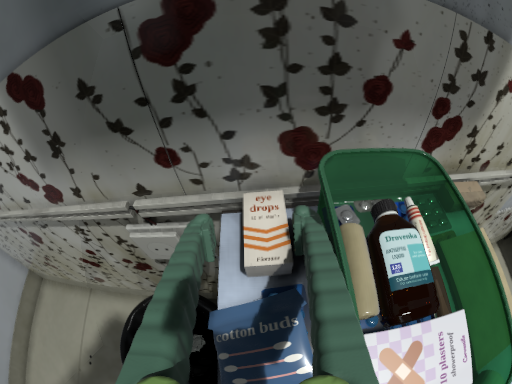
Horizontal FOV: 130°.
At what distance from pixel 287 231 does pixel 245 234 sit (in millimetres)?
41

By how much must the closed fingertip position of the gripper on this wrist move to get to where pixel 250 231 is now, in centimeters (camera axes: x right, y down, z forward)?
(-0.3, 0.0, -1.1)

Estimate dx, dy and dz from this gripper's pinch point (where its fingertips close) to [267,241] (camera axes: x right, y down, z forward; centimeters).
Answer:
(1.4, 0.8, -2.0)

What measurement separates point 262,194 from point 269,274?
3.41 inches

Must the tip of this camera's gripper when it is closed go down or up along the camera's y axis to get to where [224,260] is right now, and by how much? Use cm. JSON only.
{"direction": "down", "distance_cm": 3.4}

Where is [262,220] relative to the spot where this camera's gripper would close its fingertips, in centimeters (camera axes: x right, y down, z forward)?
(0.9, -1.0, -0.4)

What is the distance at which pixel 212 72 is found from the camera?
15.9cm

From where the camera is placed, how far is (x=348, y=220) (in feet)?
0.789

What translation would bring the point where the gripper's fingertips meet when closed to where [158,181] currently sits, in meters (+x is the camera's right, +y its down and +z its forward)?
(-0.112, -0.051, 0.019)

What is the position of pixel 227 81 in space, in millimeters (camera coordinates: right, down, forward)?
(-23, -89, 166)

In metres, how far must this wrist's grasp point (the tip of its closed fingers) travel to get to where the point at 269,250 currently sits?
0.034

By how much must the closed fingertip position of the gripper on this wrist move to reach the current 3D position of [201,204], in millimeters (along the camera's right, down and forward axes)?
(-63, -24, 36)

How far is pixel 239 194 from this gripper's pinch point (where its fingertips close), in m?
0.051

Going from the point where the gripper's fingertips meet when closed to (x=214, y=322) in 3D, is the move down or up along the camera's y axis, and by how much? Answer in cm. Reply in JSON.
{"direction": "down", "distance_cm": 8.4}

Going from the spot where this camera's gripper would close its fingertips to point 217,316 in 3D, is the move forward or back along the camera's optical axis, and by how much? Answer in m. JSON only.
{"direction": "back", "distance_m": 0.041}

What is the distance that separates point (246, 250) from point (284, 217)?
5.2 cm

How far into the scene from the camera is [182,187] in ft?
0.855

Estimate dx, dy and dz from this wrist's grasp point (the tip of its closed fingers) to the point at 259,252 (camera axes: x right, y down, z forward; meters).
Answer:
(0.006, 0.017, -0.026)

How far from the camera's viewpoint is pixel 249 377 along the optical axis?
0.140 meters

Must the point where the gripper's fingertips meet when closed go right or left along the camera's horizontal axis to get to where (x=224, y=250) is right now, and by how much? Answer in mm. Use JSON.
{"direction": "left", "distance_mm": 32}
